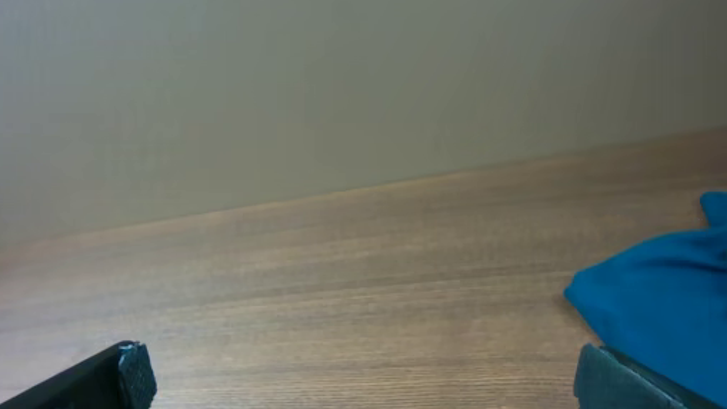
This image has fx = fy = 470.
Question: How much is the distance from pixel 444,178 to pixel 467,175? In cm, please. Say it as you would aloud.
Answer: three centimetres

Question: How much is the distance from pixel 236,42 to pixel 150,42? In cm, please. Say it as you would aloud.
Answer: eleven centimetres

Question: How much is the distance from pixel 474,208 to pixel 89,298? In cm, please. Say it as you would aloud.
Answer: forty-six centimetres

Question: What's the z-distance of pixel 426,332 from the camera? In cm, please. Say it as you would aloud.
Answer: thirty-seven centimetres

Question: What distance is pixel 474,208 from the camera at? In cm, please. Say it as you would aloud.
Answer: fifty-two centimetres

Question: 30 centimetres: is pixel 444,178 farther than that from the camera? Yes or no?
Answer: yes

Question: Estimate depth: pixel 236,42. In cm, please. Say it as you would aloud.
Answer: fifty-seven centimetres

Question: How much distance separates the camera from pixel 150,42? In cm, please. Say it as you would aloud.
Answer: fifty-eight centimetres

